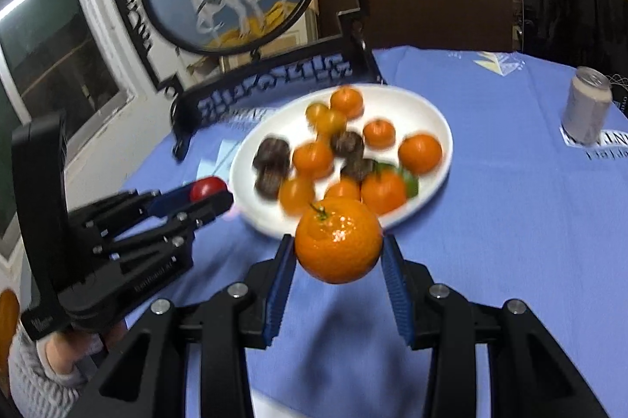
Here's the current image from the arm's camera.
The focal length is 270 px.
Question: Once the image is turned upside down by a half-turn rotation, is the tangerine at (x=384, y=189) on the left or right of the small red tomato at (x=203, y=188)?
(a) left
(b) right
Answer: (a)

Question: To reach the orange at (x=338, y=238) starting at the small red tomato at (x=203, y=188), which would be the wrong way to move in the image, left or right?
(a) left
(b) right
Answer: (a)

